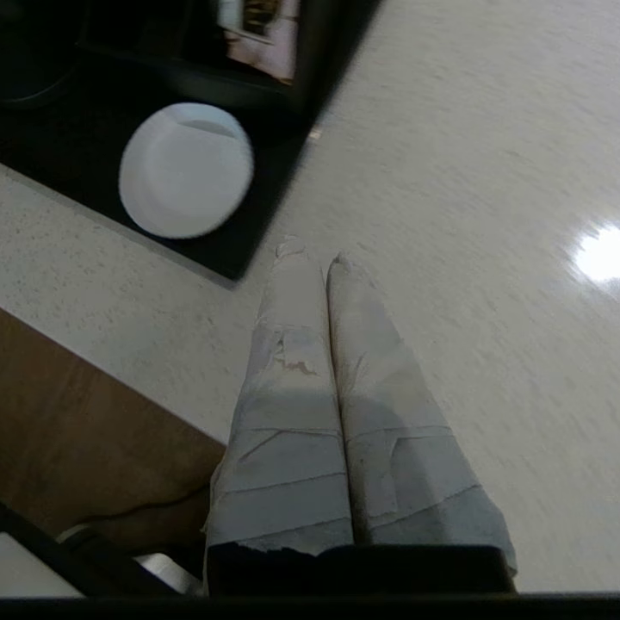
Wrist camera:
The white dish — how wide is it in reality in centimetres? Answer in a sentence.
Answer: The real width of the white dish is roughly 10.2 centimetres.
